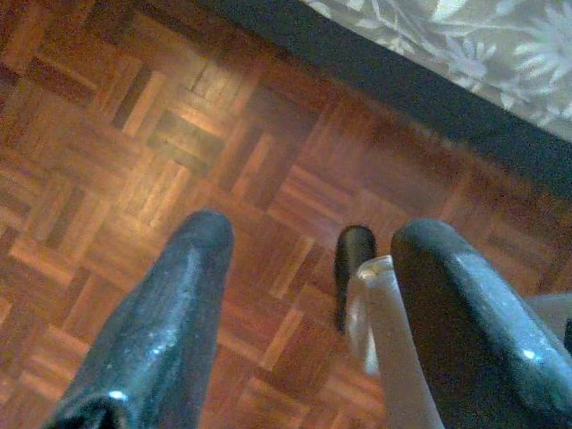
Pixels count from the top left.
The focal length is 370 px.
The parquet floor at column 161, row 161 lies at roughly 657 millimetres from the camera.
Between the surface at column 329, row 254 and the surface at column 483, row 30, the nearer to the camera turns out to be the surface at column 483, row 30.
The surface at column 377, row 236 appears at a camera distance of 670 millimetres.
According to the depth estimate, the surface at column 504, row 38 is 364 millimetres from the camera.
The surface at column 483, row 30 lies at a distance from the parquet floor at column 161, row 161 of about 526 millimetres.
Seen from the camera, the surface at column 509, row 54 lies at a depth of 379 millimetres.
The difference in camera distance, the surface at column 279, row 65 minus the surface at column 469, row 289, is 581 millimetres.
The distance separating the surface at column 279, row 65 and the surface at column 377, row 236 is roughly 358 millimetres.
